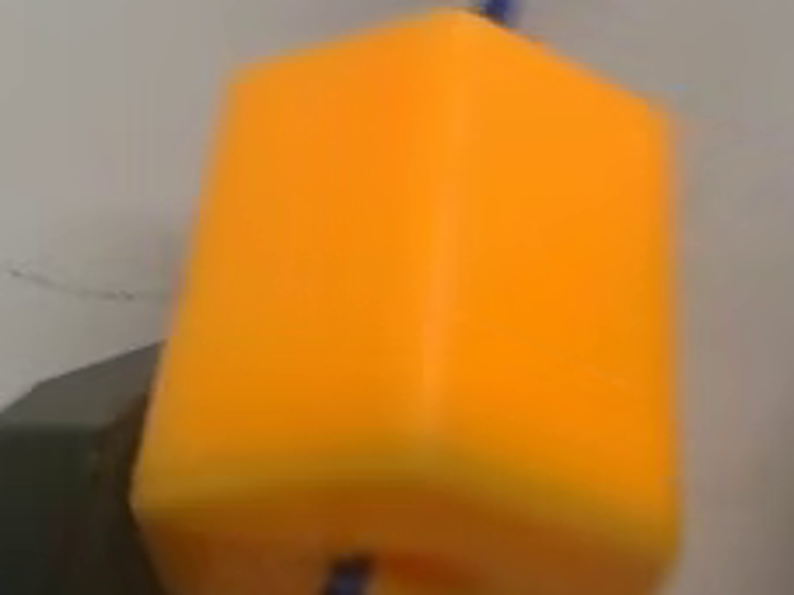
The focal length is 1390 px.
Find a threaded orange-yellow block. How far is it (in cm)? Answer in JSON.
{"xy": [417, 348], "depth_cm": 7.2}
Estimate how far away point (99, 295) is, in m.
0.10
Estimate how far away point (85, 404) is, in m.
0.08
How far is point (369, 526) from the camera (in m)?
0.07
